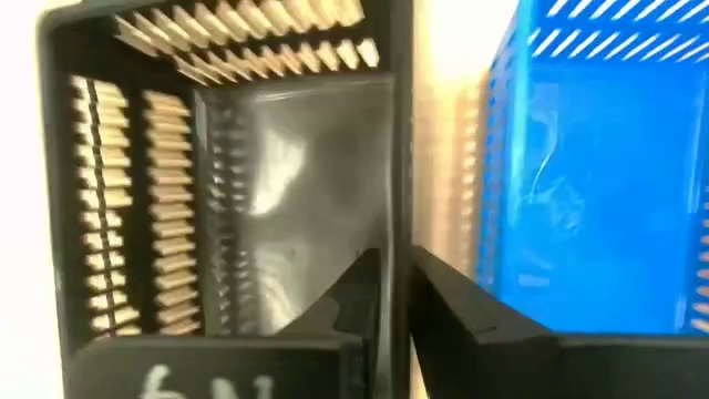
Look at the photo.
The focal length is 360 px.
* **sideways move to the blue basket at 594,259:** right 9.3 centimeters
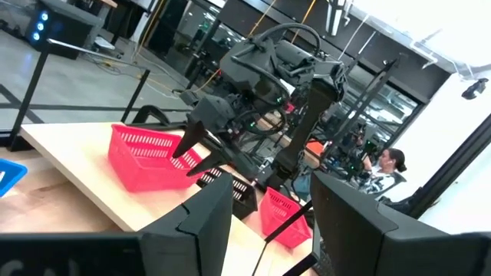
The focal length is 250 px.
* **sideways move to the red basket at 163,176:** left 15.1 centimeters
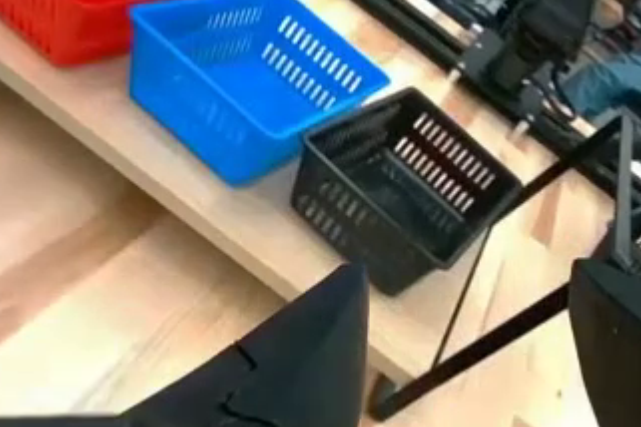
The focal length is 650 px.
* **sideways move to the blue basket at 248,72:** left 12.8 centimeters
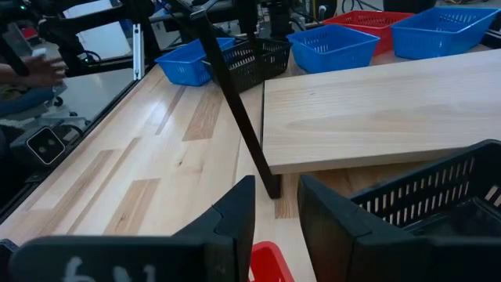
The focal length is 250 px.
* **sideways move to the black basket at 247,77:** left 2.1 centimeters
